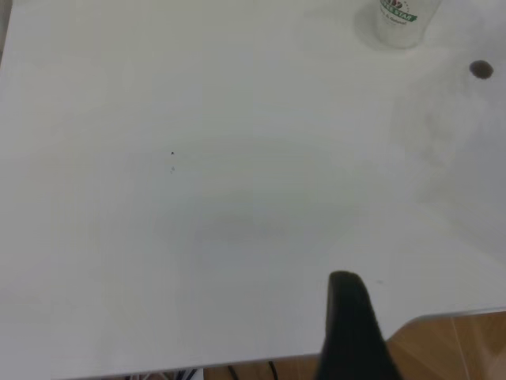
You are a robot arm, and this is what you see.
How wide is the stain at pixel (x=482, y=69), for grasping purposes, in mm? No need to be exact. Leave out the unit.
25
